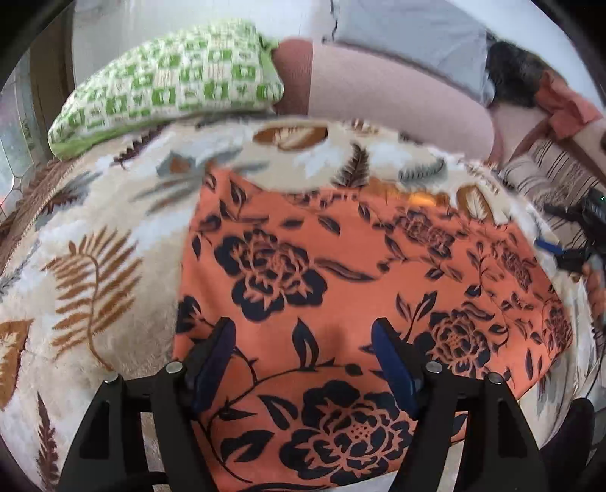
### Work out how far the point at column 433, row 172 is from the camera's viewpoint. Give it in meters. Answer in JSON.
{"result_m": 0.37}

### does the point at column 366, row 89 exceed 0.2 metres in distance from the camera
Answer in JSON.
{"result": true}

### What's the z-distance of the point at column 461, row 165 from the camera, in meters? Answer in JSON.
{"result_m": 0.43}

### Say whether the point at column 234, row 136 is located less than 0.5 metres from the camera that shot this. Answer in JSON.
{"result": true}

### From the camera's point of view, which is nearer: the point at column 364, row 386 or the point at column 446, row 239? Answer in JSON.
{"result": "point at column 364, row 386"}

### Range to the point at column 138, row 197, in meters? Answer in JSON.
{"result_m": 0.22}

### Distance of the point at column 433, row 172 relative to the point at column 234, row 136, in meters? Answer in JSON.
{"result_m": 0.37}

